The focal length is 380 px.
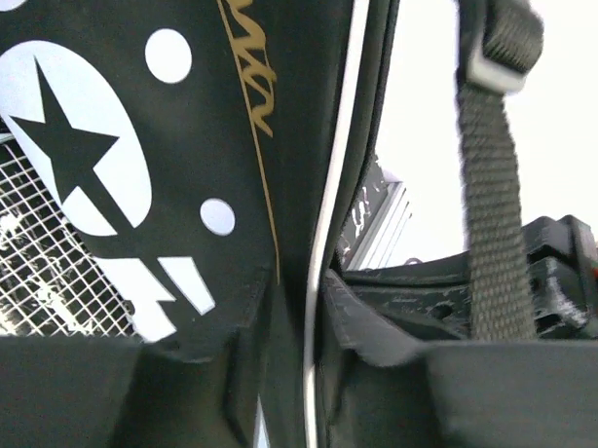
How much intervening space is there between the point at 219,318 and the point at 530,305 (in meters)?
0.10

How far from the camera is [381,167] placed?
27.23 inches

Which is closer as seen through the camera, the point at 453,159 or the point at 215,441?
the point at 215,441

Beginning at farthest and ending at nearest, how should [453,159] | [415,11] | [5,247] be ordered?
[453,159], [415,11], [5,247]

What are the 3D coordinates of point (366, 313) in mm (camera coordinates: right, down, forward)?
(17, 23, 96)

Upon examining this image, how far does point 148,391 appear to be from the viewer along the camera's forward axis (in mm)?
34

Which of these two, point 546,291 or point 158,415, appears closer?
point 158,415

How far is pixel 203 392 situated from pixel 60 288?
231 mm

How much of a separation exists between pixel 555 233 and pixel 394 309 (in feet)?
0.22

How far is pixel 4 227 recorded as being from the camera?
0.21m

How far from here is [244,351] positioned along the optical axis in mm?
76

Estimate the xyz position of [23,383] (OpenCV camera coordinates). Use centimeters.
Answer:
(-2.3, 1.3, 3.1)

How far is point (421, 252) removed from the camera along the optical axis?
2.710 feet

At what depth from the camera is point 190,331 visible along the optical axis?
3.20 inches

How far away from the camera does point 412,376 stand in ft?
0.14

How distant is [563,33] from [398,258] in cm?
41.3

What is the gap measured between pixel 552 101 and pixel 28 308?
64.5cm

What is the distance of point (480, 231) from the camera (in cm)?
12.1

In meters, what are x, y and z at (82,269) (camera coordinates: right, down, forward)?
(-0.141, 0.029, 0.244)

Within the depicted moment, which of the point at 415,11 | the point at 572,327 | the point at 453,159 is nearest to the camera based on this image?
the point at 572,327

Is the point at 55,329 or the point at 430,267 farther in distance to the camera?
the point at 55,329

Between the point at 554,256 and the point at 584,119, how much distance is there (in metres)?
0.53

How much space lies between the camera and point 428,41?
541mm
